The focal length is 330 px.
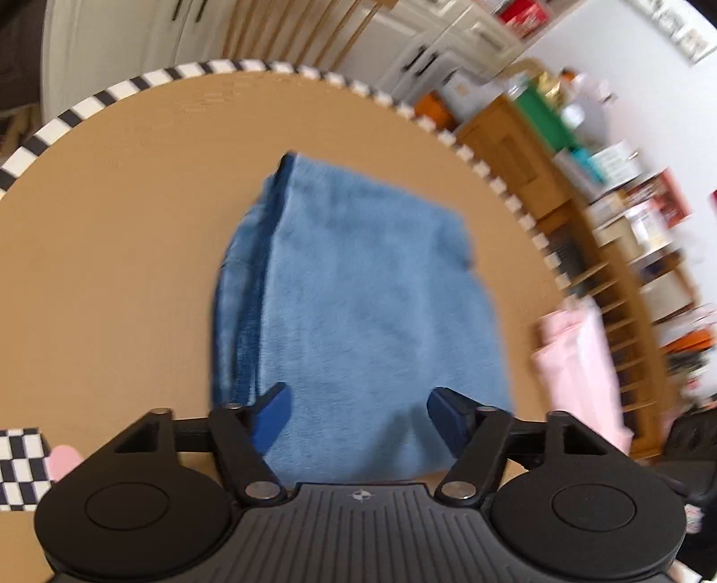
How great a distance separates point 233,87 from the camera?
281 mm

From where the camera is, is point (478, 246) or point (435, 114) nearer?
point (478, 246)

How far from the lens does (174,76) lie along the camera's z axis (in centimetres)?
24.1

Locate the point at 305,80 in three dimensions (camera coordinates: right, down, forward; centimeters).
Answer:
(-7.8, -31.1, 36.0)

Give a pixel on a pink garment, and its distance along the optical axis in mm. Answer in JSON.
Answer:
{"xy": [578, 368], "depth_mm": 364}

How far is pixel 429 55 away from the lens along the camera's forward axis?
99.1 cm

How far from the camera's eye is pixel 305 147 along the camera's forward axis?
30.3 centimetres

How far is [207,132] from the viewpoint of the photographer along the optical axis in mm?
241

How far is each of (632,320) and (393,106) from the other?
0.741 metres

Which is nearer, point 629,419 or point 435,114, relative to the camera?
point 629,419

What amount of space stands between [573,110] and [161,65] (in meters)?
1.291

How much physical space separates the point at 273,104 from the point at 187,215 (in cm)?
19.0

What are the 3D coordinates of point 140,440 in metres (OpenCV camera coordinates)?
(-0.062, 0.036, 0.073)

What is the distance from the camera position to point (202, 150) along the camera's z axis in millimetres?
232

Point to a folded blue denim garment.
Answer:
[359, 296]

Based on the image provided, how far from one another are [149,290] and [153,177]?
0.313 ft

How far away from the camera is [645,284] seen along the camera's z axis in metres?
0.651

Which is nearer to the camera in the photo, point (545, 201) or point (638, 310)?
point (638, 310)

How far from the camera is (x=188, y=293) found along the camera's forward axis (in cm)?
18.9

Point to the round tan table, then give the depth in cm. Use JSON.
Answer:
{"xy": [112, 269], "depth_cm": 16.4}
